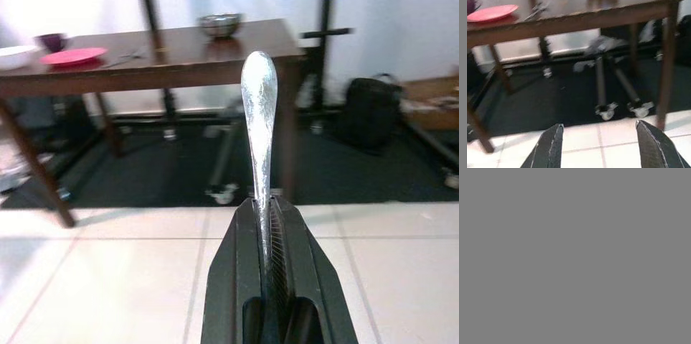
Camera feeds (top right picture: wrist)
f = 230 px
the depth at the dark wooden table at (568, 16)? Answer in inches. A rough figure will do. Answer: Estimated at 30 inches.
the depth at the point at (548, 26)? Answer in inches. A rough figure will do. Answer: Estimated at 31 inches.
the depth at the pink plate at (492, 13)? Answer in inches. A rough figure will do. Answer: Estimated at 35 inches.
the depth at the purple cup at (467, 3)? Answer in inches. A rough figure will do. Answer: Estimated at 38 inches.
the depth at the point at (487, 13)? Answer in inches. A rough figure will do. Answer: Estimated at 35 inches.
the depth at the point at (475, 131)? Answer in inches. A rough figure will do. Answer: Estimated at 40 inches.
